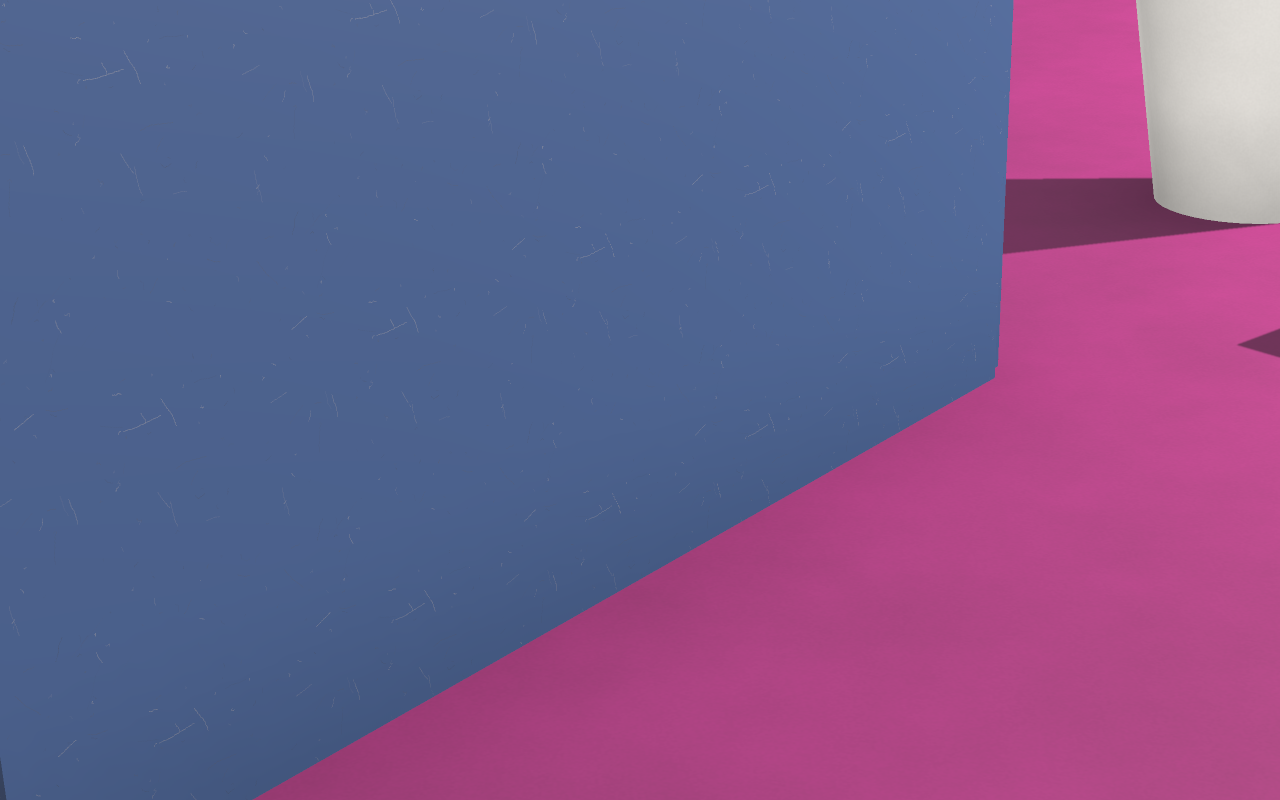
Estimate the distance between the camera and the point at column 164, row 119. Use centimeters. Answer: 30.5 cm from the camera.
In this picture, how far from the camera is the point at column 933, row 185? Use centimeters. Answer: 48.1 cm or so.
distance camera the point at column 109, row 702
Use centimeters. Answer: Estimated at 32.0 cm.
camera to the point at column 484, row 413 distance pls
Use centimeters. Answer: The camera is 37.4 cm from the point at column 484, row 413.
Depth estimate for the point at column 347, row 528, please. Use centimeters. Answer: It's about 35.3 cm away.
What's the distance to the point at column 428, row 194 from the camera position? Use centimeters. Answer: I'd say 35.1 cm.
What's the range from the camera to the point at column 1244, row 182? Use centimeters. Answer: It's about 63.7 cm away.
